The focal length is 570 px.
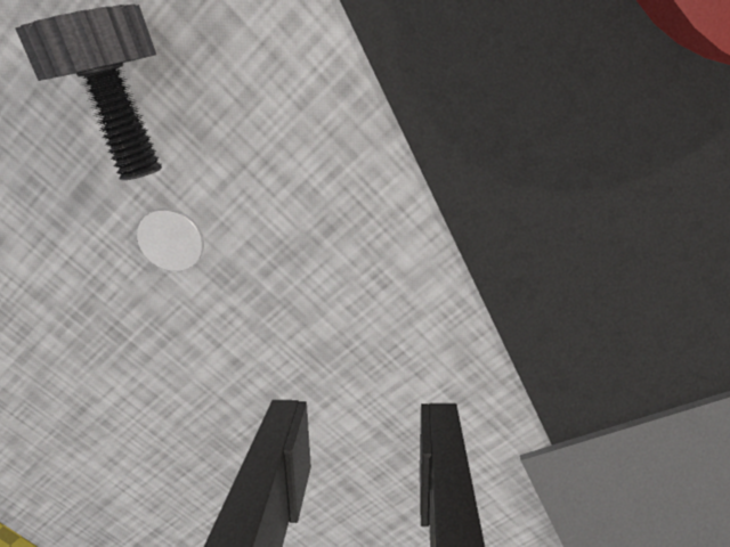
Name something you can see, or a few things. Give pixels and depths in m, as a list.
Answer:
- coin (170, 239): 0.179 m
- tile (672, 480): 0.198 m
- bolt (92, 49): 0.132 m

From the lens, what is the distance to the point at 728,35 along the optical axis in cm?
11.9

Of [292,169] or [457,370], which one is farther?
[457,370]

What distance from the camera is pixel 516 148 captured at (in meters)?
0.16

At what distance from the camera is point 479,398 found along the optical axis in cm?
19.6

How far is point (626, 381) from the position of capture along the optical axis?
0.19 meters

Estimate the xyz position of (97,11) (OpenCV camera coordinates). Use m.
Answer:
(-0.061, -0.060, 0.132)

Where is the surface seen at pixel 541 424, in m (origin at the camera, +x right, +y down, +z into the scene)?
(0.063, 0.054, 0.198)

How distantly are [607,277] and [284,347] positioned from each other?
0.352 feet

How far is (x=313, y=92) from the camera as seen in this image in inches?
6.20

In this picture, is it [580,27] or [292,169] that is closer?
[580,27]

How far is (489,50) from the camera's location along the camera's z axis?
0.483 ft

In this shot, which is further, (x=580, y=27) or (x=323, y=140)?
(x=323, y=140)

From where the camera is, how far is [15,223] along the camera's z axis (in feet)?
0.61

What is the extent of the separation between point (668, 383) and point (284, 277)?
0.13m

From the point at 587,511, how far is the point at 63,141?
218 mm

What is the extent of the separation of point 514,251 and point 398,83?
60mm

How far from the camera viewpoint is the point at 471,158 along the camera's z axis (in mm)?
160
